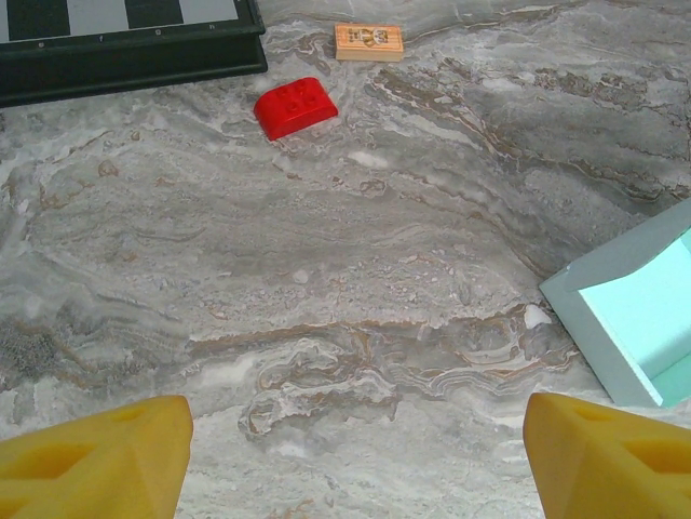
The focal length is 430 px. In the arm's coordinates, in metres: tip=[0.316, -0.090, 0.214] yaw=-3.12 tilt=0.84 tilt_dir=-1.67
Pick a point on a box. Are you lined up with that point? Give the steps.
Box: at (620, 300)
Where the gripper would land if it went straight down: (318, 428)
Offset right in the image: about 0.236 m
Offset up in the image: about 0.094 m
Image right, in the arm's axes = (cos(yaw), sin(yaw)) = (cos(-3.12), sin(-3.12)) = (-1.000, -0.022)
Image up, in the arm's axes = (-sin(yaw), cos(yaw)) = (0.022, -1.000)
Move = offset right * image right + offset up * image up = 0.236 * (-1.000, -0.022) + 0.094 * (0.022, -1.000) = (-0.234, -0.099) m
Goal = tip + move = (0.316, -0.090) + (-0.234, -0.099) = (0.082, -0.189) m
Distance to move = sqrt((-0.234)^2 + (-0.099)^2) = 0.254 m
Lined up (within 0.02 m)? 0.254 >= 0.02, so no
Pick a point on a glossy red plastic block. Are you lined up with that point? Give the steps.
Glossy red plastic block: at (296, 105)
Where the gripper would land if it went straight down: (318, 428)
Offset right in the image: about -0.025 m
Offset up in the image: about 0.239 m
Image right, in the arm's axes = (cos(yaw), sin(yaw)) = (cos(-3.12), sin(-3.12)) = (-1.000, -0.022)
Image up, in the arm's axes = (-sin(yaw), cos(yaw)) = (0.022, -1.000)
Move = offset right * image right + offset up * image up = -0.025 * (-1.000, -0.022) + 0.239 * (0.022, -1.000) = (0.030, -0.238) m
Goal = tip + move = (0.316, -0.090) + (0.030, -0.238) = (0.346, -0.328) m
Distance to move = sqrt(0.030^2 + (-0.238)^2) = 0.240 m
Lined up (within 0.02 m)? 0.240 >= 0.02, so no
